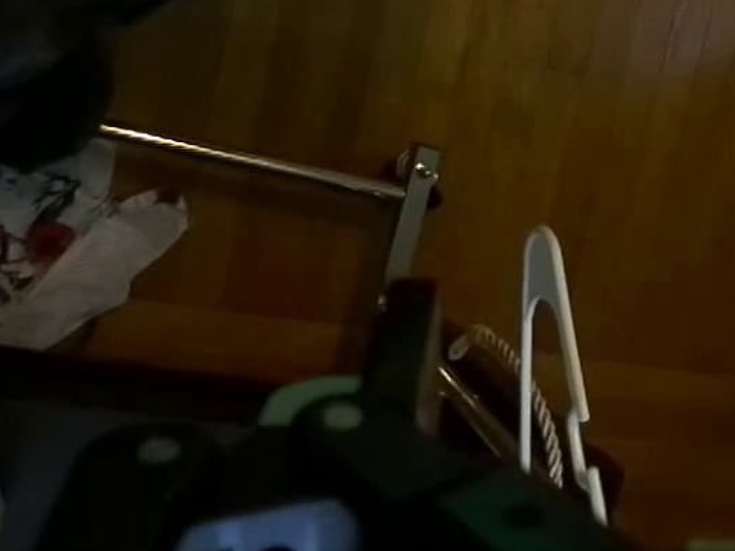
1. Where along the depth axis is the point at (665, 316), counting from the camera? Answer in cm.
The camera is 128.7 centimetres from the point at (665, 316).
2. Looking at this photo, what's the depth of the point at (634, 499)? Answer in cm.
Somewhere near 133.3 centimetres.
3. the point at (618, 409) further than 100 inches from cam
no
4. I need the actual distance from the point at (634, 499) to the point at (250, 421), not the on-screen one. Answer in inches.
Straight line: 30.2 inches.
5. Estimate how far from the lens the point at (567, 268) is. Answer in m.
About 1.238 metres from the camera.
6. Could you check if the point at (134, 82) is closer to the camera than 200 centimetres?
yes
